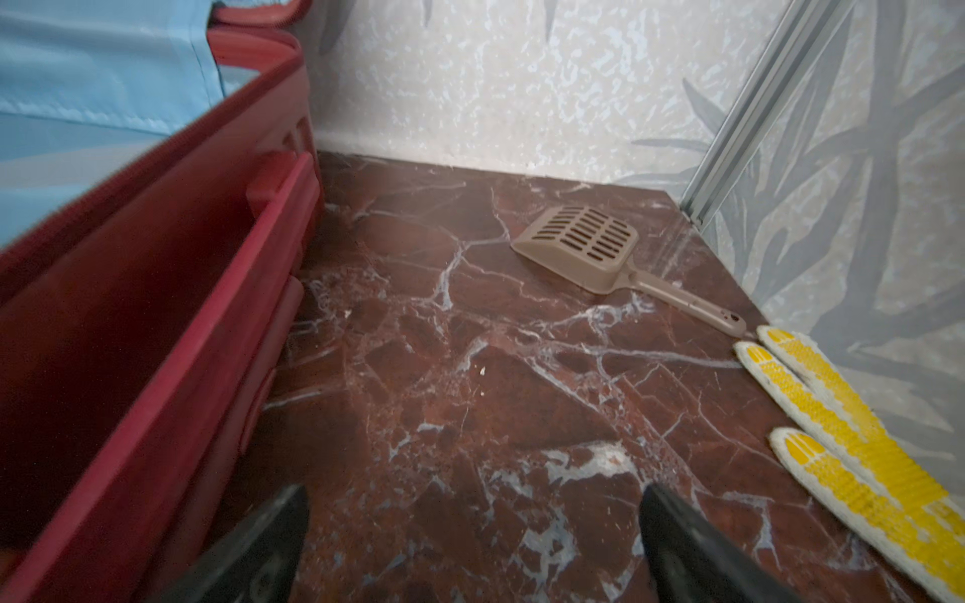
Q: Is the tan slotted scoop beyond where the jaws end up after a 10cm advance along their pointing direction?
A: Yep
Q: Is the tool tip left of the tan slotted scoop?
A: Yep
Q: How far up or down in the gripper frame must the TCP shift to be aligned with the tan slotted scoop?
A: Up by 0.3cm
